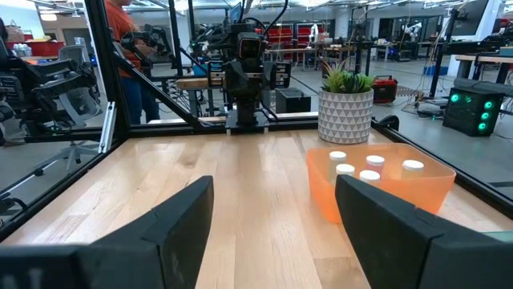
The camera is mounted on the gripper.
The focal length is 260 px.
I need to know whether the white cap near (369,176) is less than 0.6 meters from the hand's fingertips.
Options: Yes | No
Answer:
Yes
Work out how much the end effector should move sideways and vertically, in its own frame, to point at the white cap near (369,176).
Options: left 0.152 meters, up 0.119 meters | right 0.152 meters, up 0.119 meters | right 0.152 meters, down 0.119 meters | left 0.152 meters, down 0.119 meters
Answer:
right 0.152 meters, down 0.119 meters
